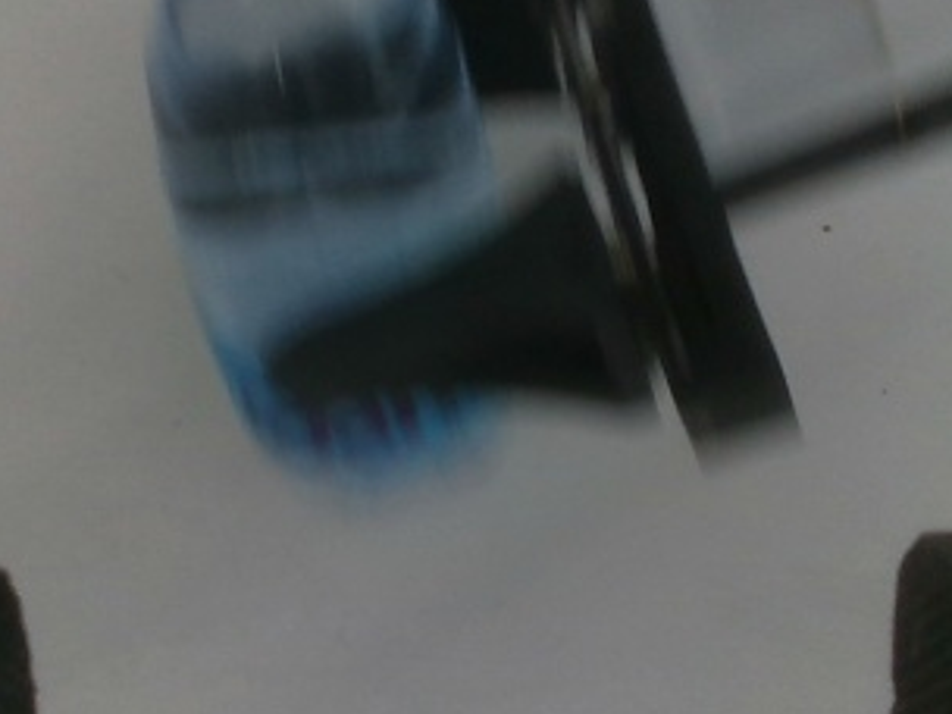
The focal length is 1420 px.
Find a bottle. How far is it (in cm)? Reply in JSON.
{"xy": [317, 114], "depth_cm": 25.9}
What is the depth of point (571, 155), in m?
0.254
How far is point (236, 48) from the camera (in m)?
0.264
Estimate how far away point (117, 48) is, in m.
0.556
